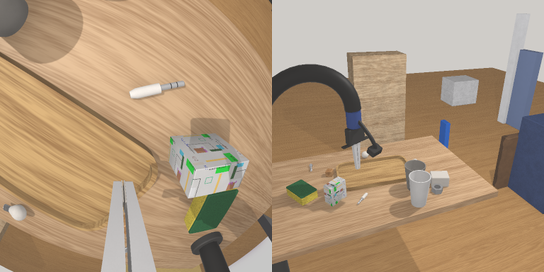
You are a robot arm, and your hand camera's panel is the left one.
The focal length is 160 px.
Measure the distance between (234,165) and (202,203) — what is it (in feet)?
0.37

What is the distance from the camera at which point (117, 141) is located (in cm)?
19.1

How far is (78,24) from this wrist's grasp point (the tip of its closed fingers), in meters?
0.17

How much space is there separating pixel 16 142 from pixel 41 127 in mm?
51

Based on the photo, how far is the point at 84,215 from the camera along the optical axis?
237 mm

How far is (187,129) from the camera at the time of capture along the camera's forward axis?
7.89 inches

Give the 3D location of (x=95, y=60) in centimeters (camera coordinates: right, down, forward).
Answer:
(-4.1, -8.2, 15.4)

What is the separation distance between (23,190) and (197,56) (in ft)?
1.05

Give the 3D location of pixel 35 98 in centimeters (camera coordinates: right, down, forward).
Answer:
(-11.7, -4.5, 15.6)

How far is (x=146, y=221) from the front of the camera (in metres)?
0.26

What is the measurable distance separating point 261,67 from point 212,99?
0.11m

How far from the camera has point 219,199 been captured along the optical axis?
0.703 feet

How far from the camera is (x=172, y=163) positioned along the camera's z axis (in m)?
0.19

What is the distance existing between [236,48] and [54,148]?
279 mm

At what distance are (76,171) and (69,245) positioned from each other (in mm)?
231

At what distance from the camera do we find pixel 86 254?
305mm

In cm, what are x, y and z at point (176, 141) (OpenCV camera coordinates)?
(4.8, 0.6, 18.6)

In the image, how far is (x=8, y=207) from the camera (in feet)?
0.66

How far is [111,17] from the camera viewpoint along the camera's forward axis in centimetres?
13.7
